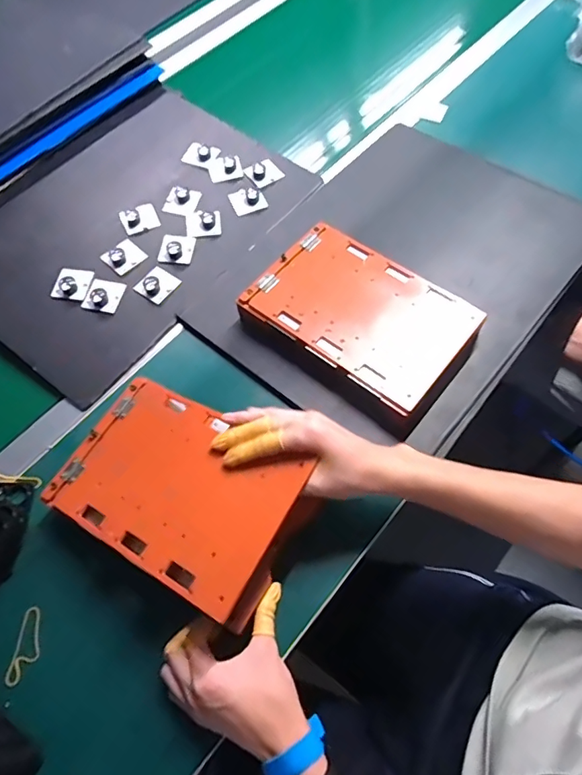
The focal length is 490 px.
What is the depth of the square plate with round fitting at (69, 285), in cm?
67.0
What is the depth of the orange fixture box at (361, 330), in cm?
60.8
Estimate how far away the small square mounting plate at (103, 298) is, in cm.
66.1
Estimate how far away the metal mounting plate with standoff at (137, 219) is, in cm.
72.2
